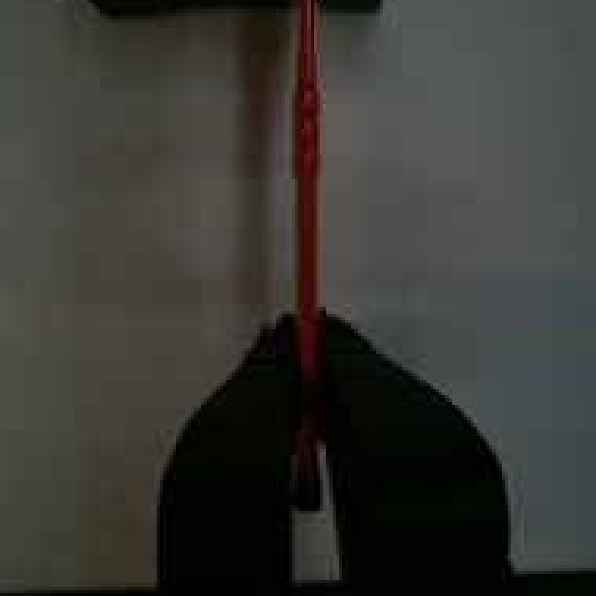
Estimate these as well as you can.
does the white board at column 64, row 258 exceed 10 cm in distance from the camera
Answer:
yes
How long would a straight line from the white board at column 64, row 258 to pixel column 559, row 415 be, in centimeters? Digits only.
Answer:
18.3
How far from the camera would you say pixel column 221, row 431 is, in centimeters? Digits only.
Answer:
8.4
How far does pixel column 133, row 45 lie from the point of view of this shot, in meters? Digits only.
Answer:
0.167
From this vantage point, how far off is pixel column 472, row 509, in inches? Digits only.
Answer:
2.9
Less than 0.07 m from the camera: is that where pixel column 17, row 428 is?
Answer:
no
